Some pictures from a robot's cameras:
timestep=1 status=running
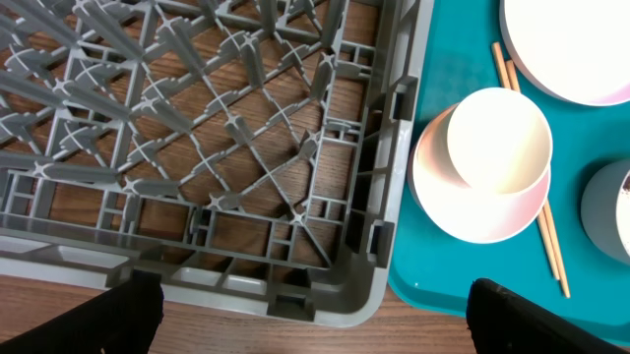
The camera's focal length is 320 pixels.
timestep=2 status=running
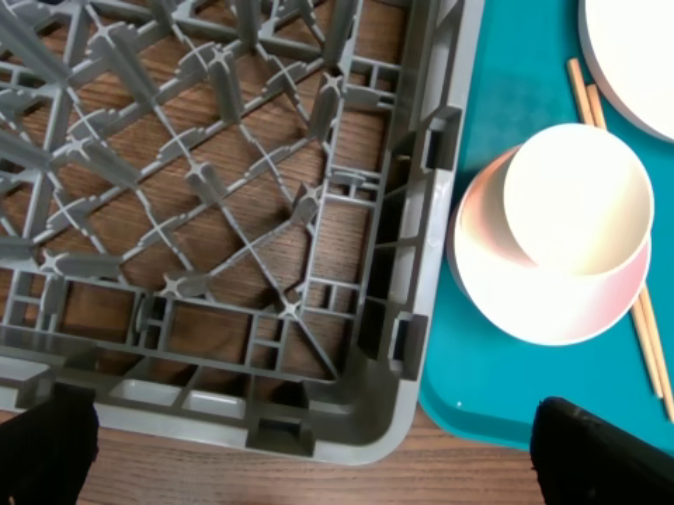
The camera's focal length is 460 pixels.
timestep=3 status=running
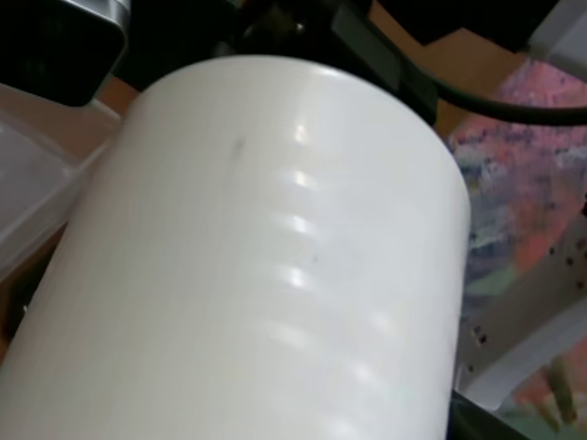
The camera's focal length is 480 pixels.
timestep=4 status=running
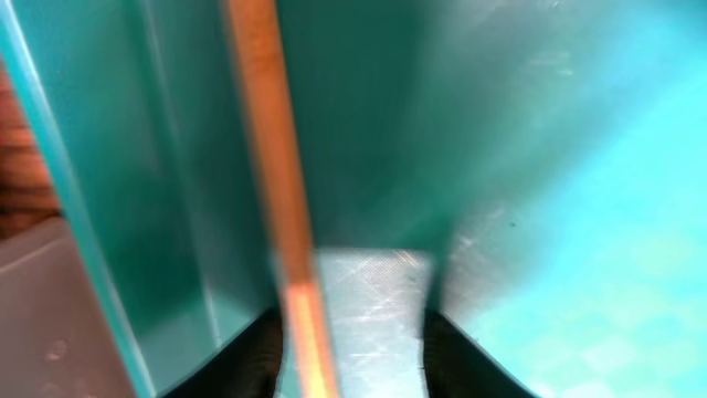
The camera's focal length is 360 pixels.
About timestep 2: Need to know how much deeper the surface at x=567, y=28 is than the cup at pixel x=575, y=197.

around 95 mm

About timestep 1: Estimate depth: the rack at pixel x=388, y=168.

around 210 mm

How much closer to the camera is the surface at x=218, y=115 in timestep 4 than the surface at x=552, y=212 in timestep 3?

940 mm

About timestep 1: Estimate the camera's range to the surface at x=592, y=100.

around 309 mm

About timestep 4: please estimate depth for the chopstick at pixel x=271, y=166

around 74 mm

